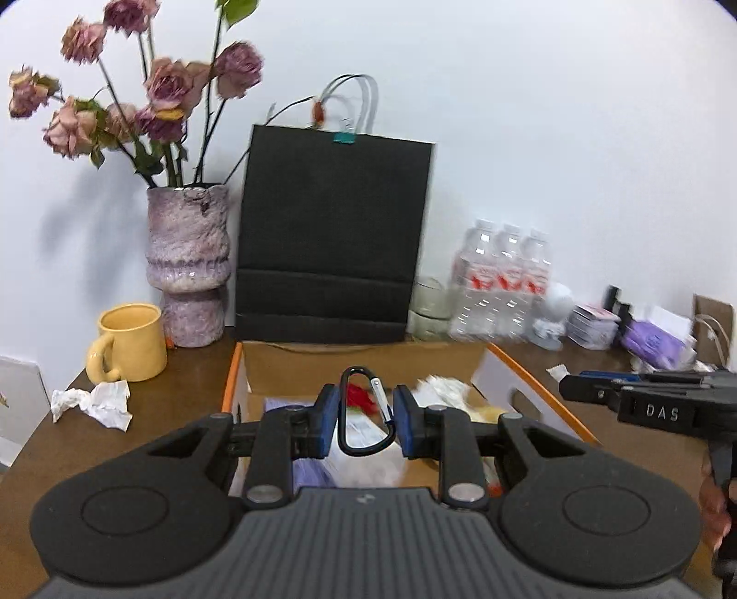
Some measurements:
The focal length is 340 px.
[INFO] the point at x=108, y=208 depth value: 47.7 cm
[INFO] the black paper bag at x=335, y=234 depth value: 46.1 cm
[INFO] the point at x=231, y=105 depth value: 46.0 cm
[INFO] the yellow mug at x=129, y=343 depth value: 35.4 cm
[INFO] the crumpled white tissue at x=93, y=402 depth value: 29.2 cm
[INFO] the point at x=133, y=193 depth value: 48.0 cm
